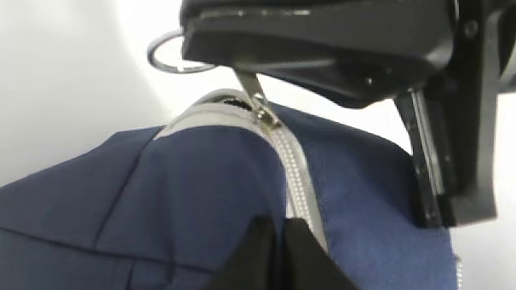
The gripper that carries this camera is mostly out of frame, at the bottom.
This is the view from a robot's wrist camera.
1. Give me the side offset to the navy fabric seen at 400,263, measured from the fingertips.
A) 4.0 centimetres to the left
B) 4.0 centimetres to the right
B) 4.0 centimetres to the right
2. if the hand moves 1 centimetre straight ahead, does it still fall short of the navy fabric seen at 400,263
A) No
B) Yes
B) Yes
